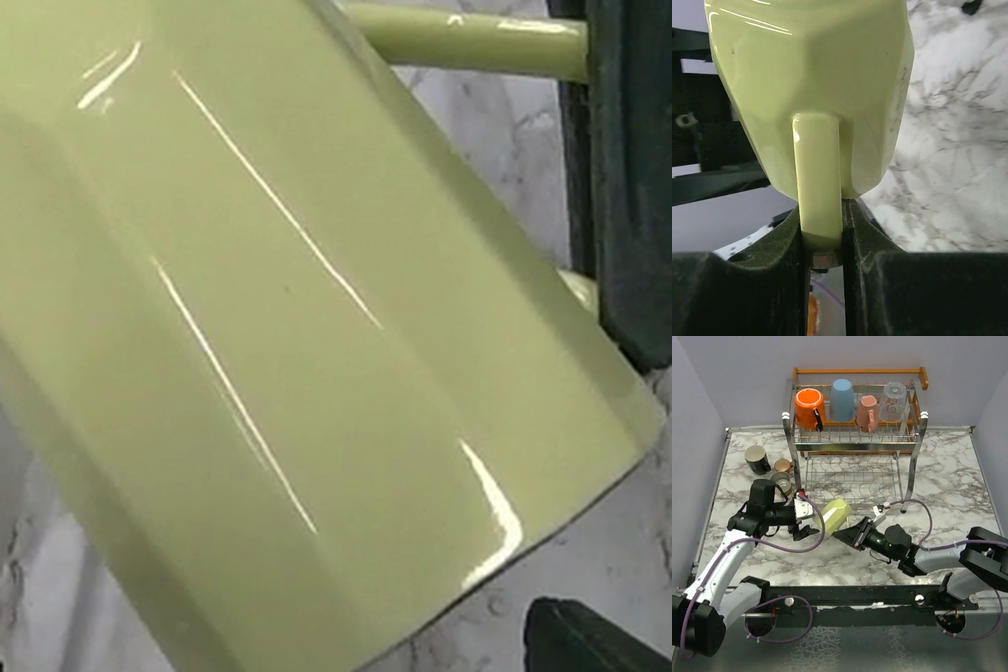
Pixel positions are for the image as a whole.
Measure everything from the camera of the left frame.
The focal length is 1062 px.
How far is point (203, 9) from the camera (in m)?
0.138
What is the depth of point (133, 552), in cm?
14.1
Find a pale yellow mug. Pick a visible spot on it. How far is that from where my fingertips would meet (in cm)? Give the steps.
Where the fingertips would meet: pixel (257, 626), depth ≈ 14.9 cm
Pale yellow mug: pixel (246, 347), depth ≈ 13.1 cm
Forward = object depth - fingertip depth = 13.1 - 14.9 = -1.8 cm
Right of the fingertips ≈ -0.1 cm
Down from the fingertips ≈ -3.7 cm
Total distance = sqrt(forward^2 + right^2 + down^2) = sqrt((-1.8)^2 + (-0.1)^2 + (-3.7)^2) = 4.1 cm
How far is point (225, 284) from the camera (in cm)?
13.2
